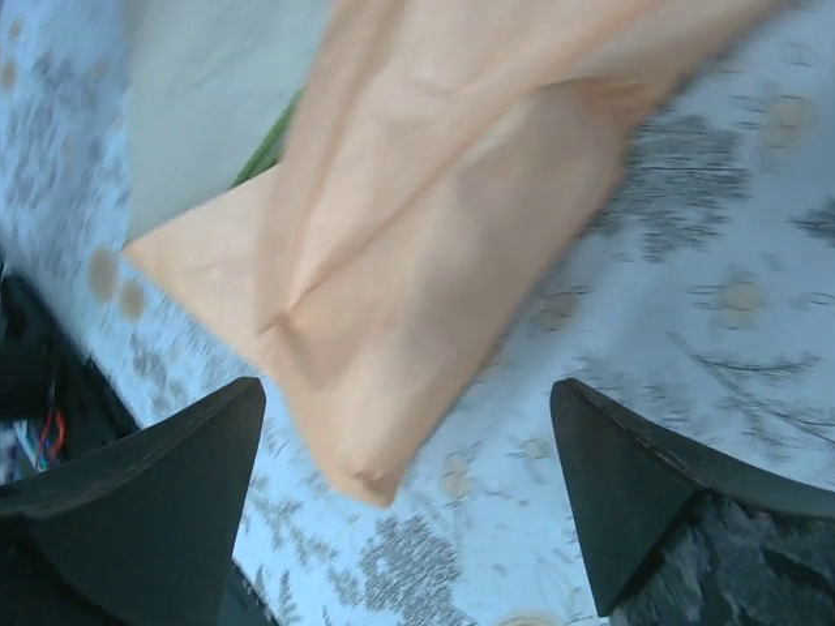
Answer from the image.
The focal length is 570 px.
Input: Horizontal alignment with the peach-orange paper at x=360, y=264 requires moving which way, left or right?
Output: left
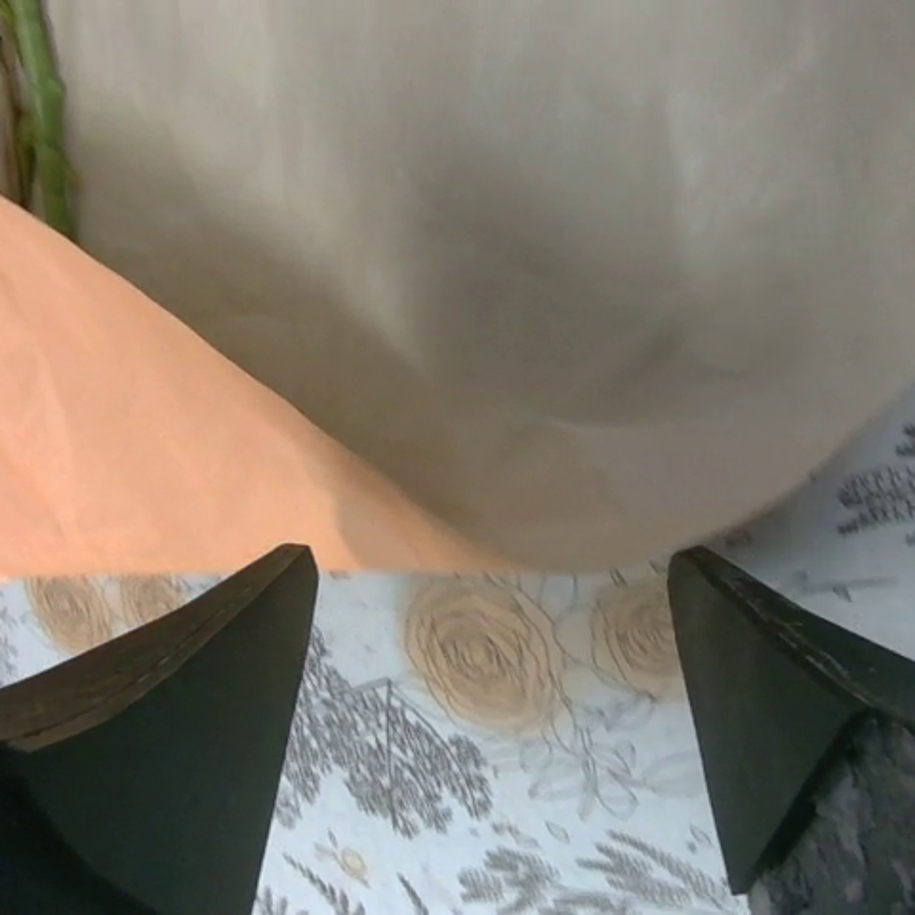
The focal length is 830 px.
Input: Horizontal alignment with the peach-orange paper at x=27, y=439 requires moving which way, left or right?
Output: left
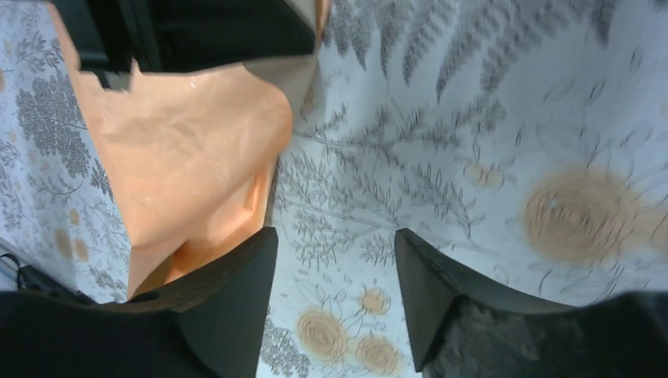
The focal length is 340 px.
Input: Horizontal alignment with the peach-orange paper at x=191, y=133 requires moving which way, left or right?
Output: left
